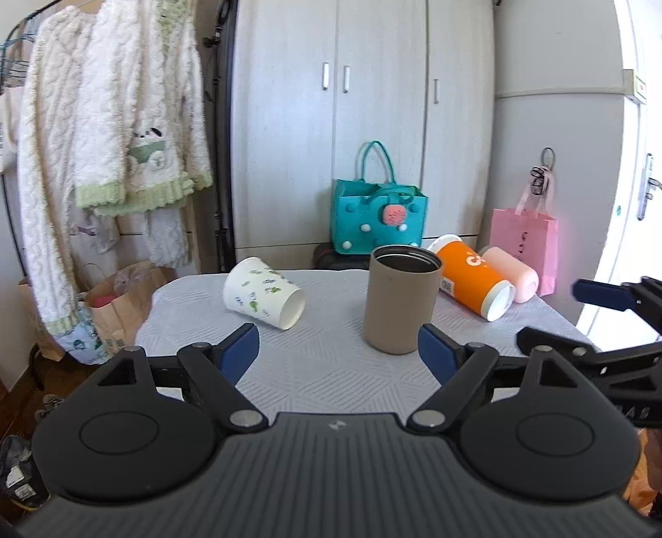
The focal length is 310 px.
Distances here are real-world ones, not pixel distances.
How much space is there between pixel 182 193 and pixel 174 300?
1.372ft

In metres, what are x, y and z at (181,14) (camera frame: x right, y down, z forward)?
(-0.432, -0.714, 0.579)

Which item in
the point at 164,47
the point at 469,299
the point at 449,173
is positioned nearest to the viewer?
the point at 469,299

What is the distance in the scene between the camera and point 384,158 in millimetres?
1040

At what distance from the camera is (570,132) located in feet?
2.345

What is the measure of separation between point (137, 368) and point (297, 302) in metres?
0.286

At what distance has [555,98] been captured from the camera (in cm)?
74.5

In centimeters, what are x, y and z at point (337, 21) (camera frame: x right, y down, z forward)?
(1.9, -83.3, 80.3)

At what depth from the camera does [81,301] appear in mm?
796

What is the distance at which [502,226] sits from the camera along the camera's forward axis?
103.1cm

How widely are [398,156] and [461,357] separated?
3.517 feet

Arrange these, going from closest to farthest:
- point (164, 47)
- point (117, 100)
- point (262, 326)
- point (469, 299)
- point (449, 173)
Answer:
point (262, 326) → point (469, 299) → point (117, 100) → point (164, 47) → point (449, 173)

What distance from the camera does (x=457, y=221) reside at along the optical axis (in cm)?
124.0

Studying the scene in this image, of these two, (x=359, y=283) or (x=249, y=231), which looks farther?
(x=249, y=231)

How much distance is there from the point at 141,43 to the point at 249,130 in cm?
49.0

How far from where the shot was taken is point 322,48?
841mm

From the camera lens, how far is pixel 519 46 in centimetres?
83.3

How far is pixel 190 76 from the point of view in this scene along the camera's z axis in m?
0.720

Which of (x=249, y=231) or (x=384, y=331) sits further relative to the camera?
(x=249, y=231)

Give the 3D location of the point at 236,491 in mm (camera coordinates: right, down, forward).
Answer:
(-16, 37, 40)

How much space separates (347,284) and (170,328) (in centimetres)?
26.0

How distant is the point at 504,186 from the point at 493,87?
43.8cm

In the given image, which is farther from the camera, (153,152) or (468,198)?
(468,198)
